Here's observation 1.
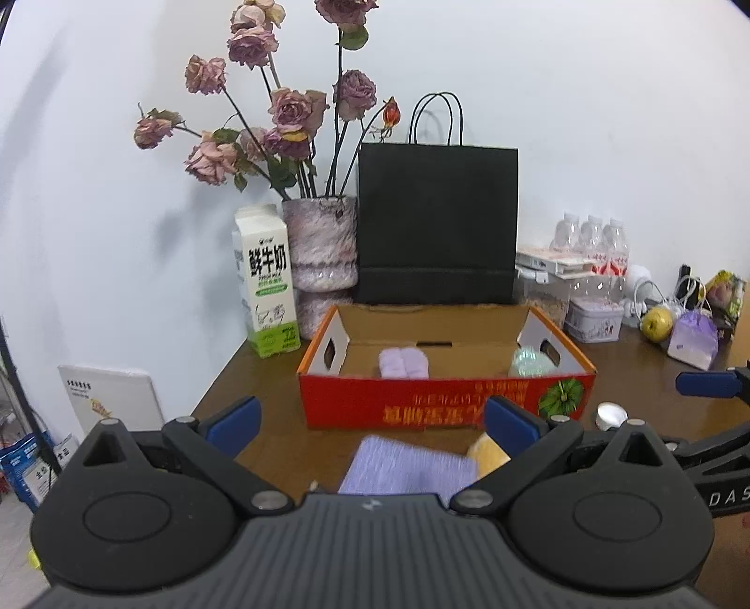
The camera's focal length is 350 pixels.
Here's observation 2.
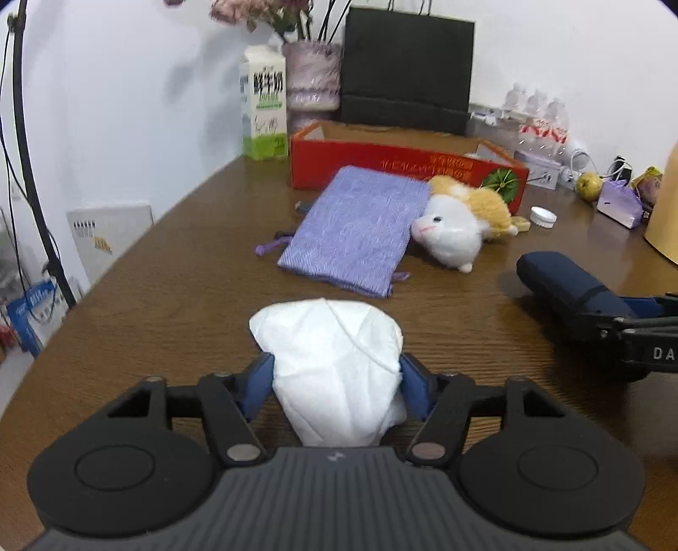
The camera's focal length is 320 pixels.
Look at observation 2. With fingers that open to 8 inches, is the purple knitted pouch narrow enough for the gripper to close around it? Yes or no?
yes
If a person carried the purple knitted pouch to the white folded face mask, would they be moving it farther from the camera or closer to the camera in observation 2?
closer
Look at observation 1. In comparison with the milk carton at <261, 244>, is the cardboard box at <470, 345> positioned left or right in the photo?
right
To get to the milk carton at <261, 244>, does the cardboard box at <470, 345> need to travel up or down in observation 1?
up
